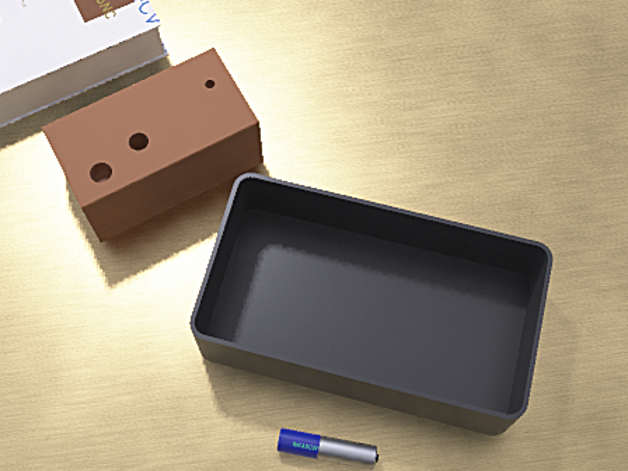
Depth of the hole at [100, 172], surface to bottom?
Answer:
0.008 m.
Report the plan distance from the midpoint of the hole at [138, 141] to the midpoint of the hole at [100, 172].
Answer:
0.023 m.
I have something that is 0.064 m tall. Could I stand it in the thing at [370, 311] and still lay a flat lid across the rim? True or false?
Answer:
False.
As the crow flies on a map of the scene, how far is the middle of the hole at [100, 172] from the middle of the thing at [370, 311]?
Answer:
0.136 m.
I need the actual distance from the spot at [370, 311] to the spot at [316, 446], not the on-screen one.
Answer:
0.070 m.
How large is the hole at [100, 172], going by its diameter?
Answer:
0.010 m.
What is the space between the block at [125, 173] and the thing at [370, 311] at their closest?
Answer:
0.019 m.
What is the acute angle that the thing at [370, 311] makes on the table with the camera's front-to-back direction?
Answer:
76°.
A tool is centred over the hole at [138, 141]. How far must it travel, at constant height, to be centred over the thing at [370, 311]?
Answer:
0.130 m.
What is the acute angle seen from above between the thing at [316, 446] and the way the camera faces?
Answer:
80°.
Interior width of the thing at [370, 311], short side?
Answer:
0.078 m.
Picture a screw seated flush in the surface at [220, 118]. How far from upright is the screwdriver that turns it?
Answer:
0°.
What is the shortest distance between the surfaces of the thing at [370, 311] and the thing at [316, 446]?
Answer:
0.019 m.
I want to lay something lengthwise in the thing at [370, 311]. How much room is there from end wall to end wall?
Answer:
0.145 m.
